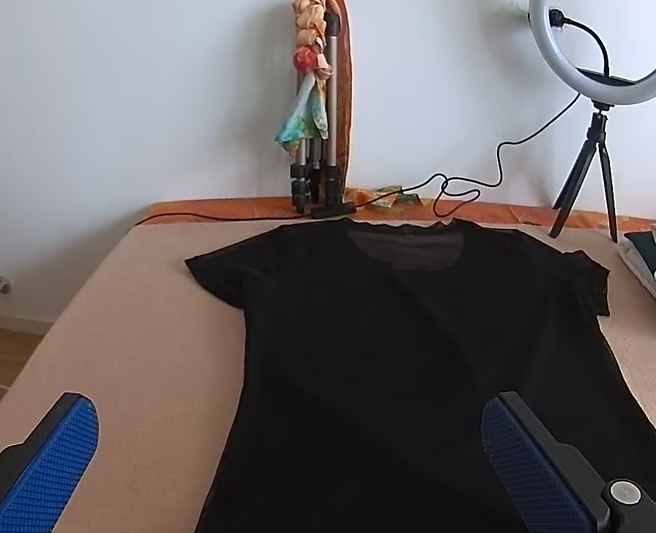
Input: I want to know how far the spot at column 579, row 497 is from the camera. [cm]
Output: 6.7 cm
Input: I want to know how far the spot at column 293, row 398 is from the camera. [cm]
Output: 36.6 cm
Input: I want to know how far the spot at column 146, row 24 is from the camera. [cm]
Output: 60.9 cm
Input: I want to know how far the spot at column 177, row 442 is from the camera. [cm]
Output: 33.6 cm
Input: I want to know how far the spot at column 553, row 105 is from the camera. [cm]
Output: 65.9 cm
